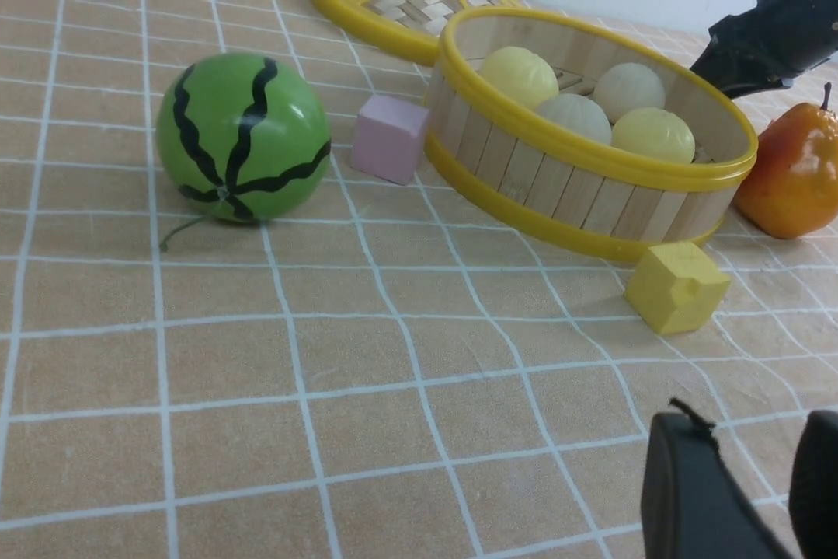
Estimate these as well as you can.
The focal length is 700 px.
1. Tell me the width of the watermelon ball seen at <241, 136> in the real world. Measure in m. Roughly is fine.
0.07 metres
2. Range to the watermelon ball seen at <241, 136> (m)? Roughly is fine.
0.29 metres
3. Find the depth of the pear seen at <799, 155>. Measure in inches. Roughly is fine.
18 inches
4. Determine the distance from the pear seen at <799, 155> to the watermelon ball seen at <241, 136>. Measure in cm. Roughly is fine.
36 centimetres
